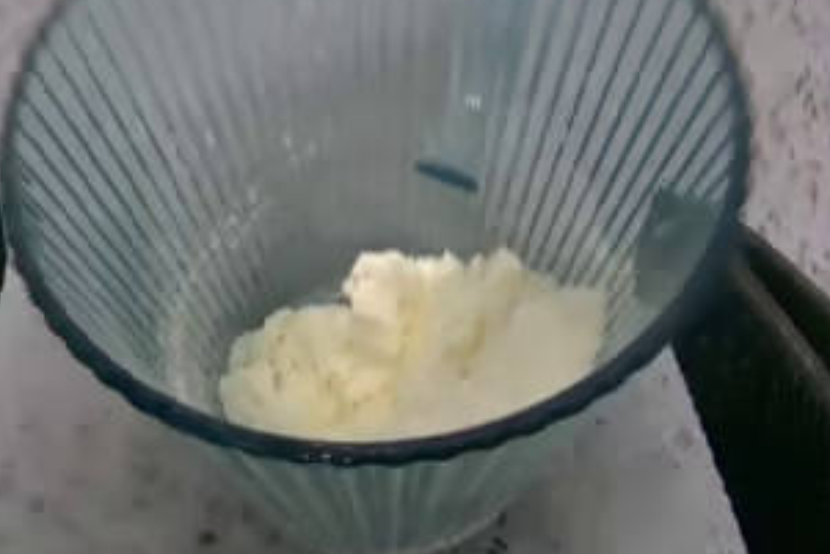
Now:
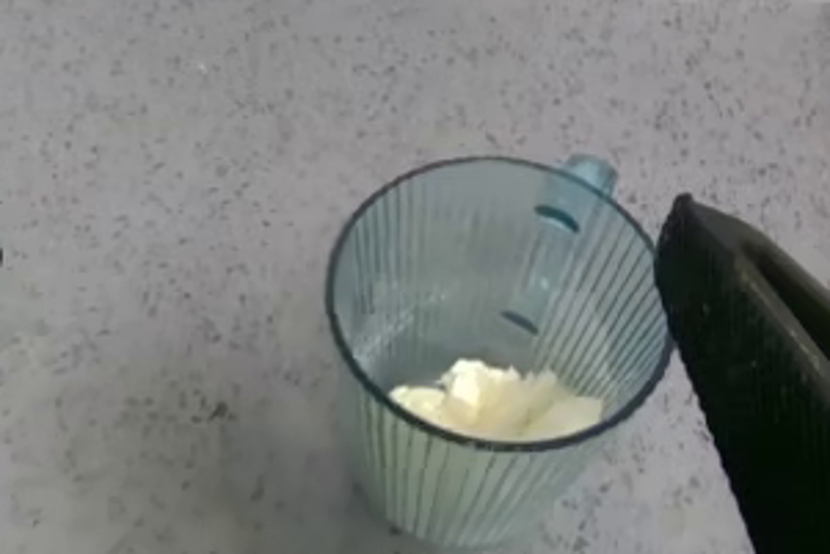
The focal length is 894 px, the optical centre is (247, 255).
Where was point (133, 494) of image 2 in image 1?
out of view
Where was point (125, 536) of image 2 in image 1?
out of view
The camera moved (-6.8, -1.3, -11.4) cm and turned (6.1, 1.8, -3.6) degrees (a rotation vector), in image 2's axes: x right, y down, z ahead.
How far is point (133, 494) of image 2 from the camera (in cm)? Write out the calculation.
In image 1: out of view, so can't triangulate
Estimated depth ≈ 30.9 cm
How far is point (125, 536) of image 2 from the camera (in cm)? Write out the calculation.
In image 1: out of view, so can't triangulate
Estimated depth ≈ 30.1 cm
